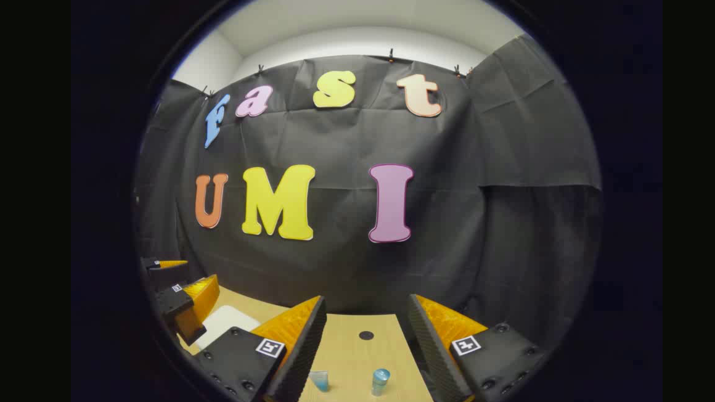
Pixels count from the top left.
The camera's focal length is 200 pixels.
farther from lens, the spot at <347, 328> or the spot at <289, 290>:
The spot at <289, 290>.
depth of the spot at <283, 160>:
808 millimeters.
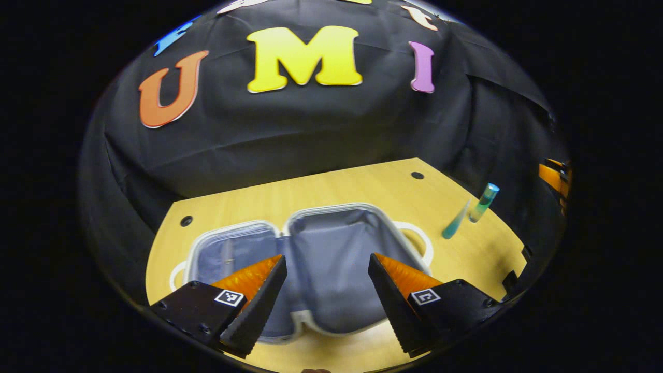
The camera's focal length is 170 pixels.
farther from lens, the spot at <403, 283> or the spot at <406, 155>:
The spot at <406, 155>.
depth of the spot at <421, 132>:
590 millimeters.
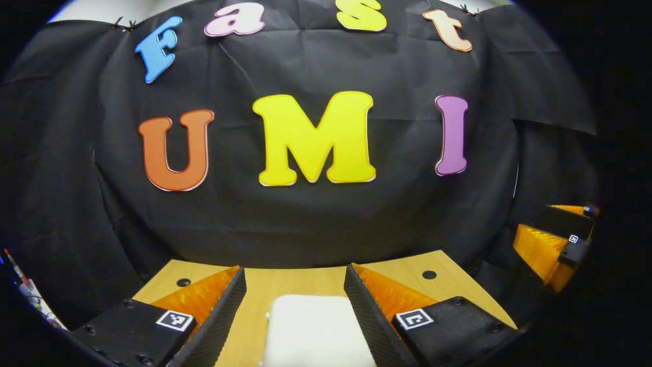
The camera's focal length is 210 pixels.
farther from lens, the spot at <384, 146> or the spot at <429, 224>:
The spot at <429, 224>.
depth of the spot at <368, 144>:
564 millimeters.
